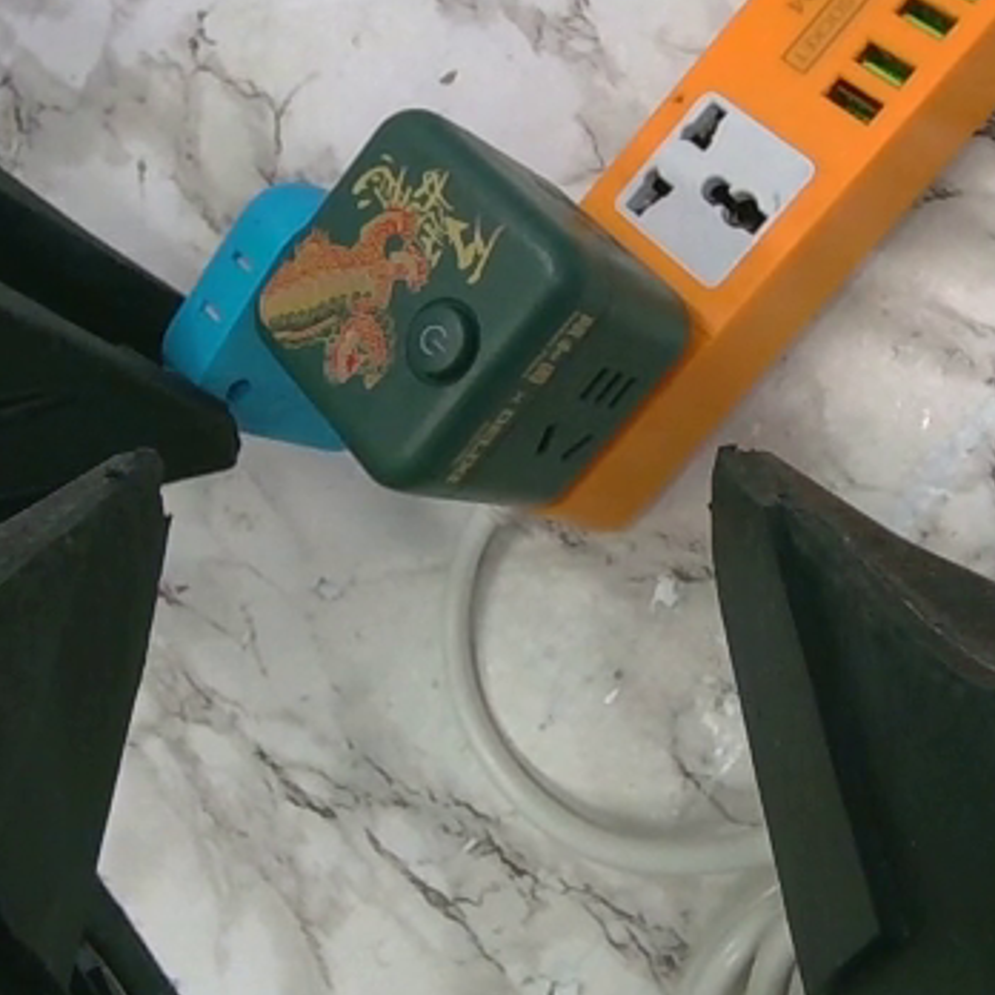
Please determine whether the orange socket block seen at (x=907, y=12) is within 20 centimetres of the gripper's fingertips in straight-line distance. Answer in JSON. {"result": true}
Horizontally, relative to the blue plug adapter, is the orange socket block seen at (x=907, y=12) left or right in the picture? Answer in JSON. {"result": "right"}
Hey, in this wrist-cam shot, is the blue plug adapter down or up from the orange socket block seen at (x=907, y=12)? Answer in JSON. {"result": "down"}
